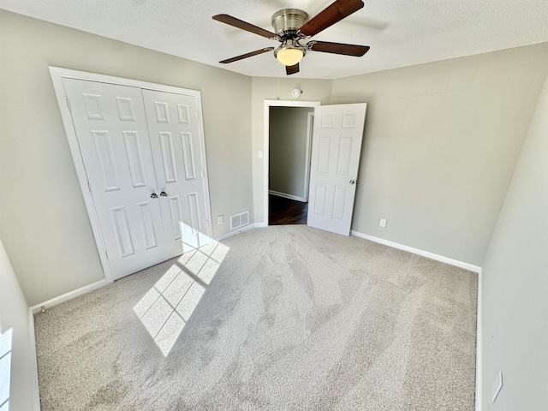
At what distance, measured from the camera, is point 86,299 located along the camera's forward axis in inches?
86.7

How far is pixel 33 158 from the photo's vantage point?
1.83 m

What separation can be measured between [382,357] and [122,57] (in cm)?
340

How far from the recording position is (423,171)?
2.84 meters

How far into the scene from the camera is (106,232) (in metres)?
2.30

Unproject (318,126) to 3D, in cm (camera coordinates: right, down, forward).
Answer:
(69, -123, 351)

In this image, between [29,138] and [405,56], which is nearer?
[29,138]

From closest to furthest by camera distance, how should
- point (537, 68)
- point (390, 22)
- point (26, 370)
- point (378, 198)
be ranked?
point (26, 370) < point (390, 22) < point (537, 68) < point (378, 198)

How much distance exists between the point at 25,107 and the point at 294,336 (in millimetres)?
2766

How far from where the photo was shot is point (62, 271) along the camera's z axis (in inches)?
83.2

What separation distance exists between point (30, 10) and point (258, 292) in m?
2.85

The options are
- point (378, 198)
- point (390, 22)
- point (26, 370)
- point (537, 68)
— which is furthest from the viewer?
point (378, 198)

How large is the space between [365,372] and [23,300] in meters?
2.70

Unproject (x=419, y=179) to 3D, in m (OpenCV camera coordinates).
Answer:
(1.86, -0.33, 2.89)

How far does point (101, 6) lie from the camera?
153 centimetres

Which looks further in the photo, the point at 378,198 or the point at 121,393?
the point at 378,198

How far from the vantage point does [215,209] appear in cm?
329

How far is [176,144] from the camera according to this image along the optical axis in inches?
105

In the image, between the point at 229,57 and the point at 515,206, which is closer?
the point at 515,206

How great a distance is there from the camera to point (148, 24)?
5.83ft

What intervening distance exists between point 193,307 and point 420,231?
2.92 meters

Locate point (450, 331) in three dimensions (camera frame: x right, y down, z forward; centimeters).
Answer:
(147, 105, 188)

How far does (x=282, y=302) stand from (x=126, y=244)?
5.90ft
